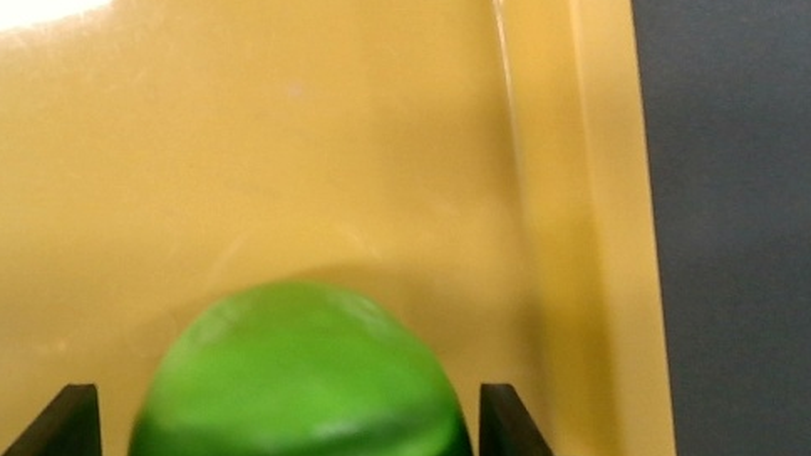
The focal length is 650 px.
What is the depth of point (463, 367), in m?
0.196
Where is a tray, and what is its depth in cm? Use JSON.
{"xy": [141, 54], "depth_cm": 17.9}
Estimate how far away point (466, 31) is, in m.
0.179
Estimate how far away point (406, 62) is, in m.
0.181
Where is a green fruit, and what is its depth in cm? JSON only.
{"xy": [299, 448], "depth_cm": 12.4}
